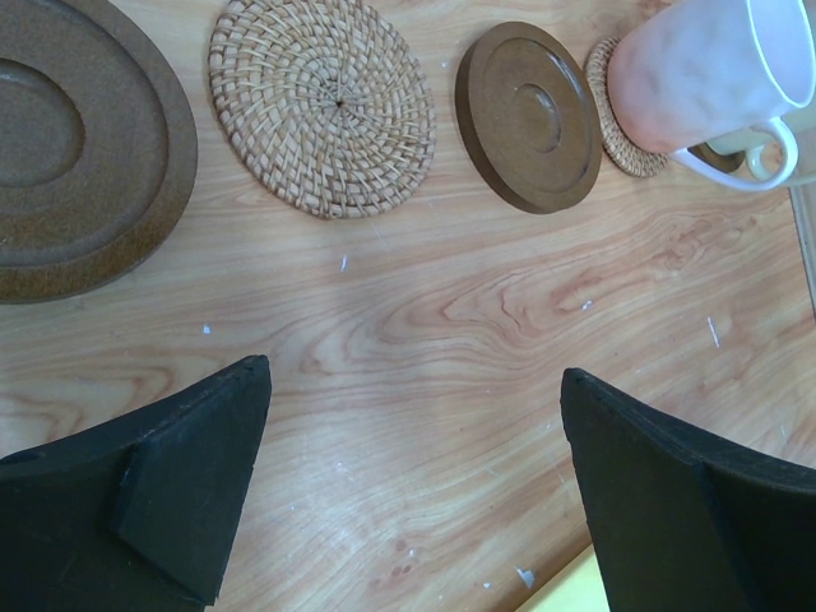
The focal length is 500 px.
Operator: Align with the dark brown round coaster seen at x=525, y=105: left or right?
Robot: right
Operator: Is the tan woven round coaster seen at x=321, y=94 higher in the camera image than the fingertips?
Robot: yes
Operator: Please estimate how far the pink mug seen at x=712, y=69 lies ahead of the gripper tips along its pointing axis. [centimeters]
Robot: about 19.9cm
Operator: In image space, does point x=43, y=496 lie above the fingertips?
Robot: no
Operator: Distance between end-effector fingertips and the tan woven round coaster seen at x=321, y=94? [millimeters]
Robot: about 136mm
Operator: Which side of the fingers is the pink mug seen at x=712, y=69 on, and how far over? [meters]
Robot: 0.160m right
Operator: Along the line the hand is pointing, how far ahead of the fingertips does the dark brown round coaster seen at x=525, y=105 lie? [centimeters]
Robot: about 19.3cm
